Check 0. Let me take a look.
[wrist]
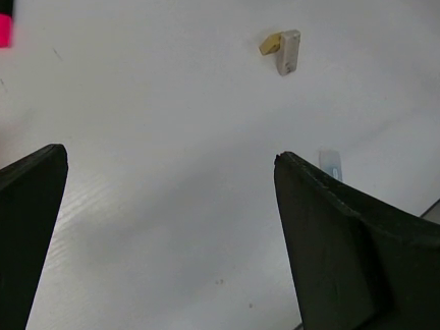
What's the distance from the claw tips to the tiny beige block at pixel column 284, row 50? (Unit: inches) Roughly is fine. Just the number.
14
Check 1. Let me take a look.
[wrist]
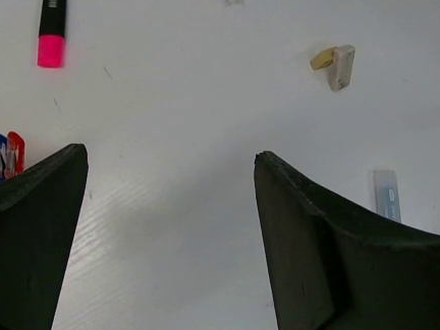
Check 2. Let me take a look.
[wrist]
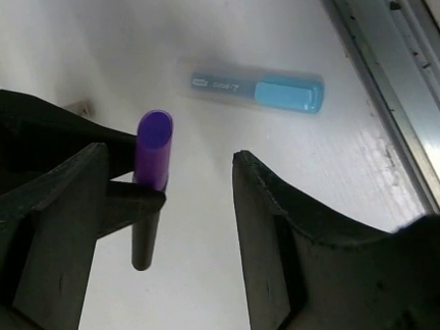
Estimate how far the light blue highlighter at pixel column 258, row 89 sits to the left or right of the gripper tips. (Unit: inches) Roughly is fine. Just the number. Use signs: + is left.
-2
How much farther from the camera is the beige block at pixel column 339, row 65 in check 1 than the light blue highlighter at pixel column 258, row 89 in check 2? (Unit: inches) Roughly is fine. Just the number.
6
